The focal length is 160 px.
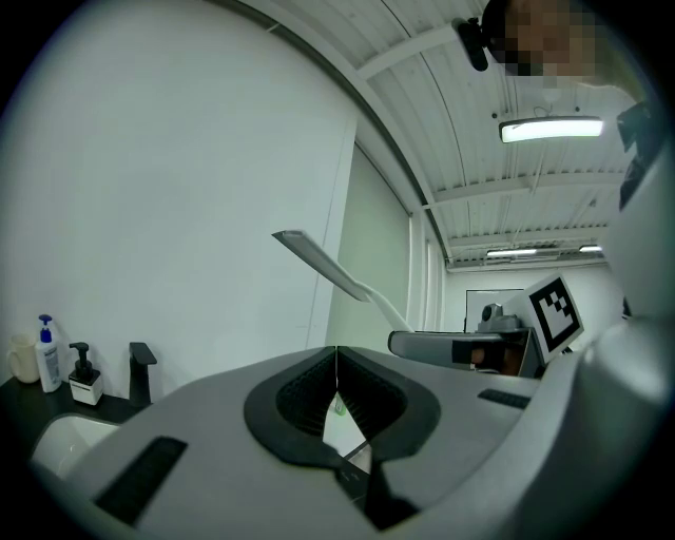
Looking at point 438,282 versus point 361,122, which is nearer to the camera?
point 361,122

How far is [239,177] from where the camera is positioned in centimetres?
42.9

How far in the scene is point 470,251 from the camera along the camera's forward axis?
3.458 meters

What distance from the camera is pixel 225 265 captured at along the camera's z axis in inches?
15.70

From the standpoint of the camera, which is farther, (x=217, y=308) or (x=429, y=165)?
(x=429, y=165)

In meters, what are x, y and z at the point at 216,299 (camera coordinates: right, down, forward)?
(-0.332, 0.082, 0.375)

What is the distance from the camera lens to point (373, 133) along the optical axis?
1230 mm

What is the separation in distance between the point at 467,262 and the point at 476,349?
5143 millimetres

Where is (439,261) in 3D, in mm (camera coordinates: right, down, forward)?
(2385, -194, 3349)

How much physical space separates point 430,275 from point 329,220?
2.780m

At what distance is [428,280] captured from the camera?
2761 mm

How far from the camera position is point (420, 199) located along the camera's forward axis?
213.5 centimetres

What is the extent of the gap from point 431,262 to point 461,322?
2.167 m

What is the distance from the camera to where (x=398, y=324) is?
6.64 inches

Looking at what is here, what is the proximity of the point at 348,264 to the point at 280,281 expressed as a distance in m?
0.617

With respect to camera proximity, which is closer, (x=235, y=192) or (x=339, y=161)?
(x=235, y=192)

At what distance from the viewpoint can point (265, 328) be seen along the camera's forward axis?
471 millimetres

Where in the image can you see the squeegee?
(322, 265)
